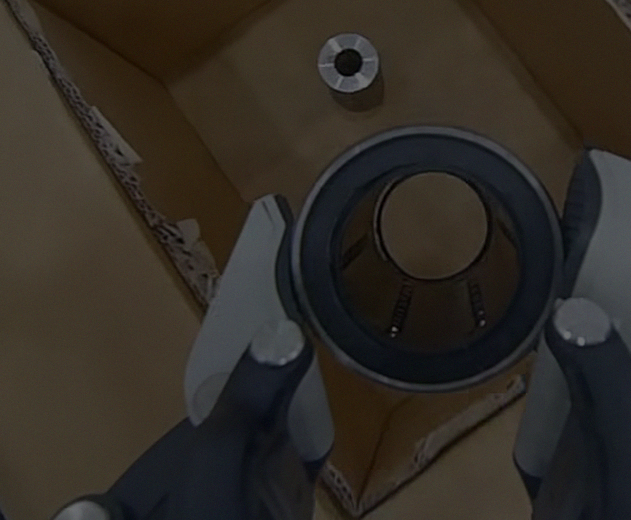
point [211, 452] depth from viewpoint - 8.3 cm
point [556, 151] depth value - 36.8 cm
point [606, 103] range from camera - 29.6 cm
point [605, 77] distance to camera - 27.9 cm
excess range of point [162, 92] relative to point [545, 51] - 8.6 cm
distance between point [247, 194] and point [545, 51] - 22.2 cm
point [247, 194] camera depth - 41.3 cm
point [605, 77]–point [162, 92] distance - 29.3 cm
